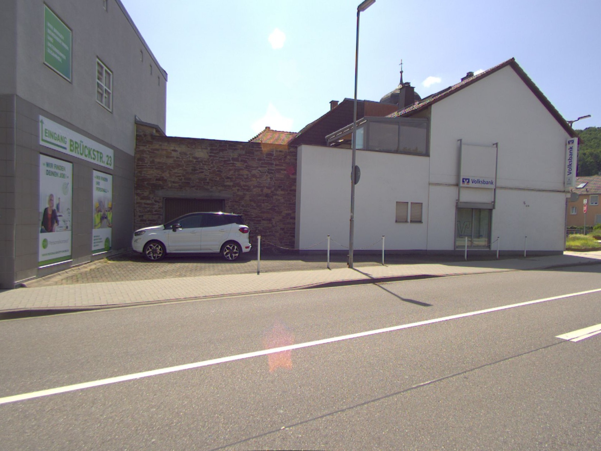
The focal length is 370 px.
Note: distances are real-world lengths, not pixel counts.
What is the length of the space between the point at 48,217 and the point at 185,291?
402 cm

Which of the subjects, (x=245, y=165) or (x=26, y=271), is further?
(x=245, y=165)

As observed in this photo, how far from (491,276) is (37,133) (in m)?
12.3

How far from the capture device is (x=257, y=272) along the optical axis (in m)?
10.0

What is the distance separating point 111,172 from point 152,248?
2.88 m

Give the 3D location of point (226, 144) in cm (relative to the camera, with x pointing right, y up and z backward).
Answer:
(-310, 324, -1532)

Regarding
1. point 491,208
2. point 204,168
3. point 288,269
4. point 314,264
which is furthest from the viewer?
point 491,208

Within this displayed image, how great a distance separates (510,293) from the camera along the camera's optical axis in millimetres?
8313

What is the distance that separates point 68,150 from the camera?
9412 mm

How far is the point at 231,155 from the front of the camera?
15.4m

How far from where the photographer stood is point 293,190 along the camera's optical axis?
53.2 ft

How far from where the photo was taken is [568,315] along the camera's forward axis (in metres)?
6.42

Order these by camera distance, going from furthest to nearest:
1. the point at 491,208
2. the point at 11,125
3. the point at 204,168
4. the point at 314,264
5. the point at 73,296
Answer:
the point at 491,208
the point at 204,168
the point at 314,264
the point at 11,125
the point at 73,296

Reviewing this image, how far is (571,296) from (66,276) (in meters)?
11.3

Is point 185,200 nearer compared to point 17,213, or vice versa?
point 17,213

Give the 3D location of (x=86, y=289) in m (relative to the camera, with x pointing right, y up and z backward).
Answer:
(-4.23, -1.22, -7.17)

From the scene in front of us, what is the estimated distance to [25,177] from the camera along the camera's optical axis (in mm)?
7587

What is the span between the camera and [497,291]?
8.53m

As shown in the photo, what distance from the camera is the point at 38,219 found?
816 cm

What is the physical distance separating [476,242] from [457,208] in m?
1.93

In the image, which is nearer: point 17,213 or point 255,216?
point 17,213

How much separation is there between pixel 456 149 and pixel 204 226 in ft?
42.4

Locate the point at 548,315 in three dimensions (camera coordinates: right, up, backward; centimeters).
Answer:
(421, -147, -640)
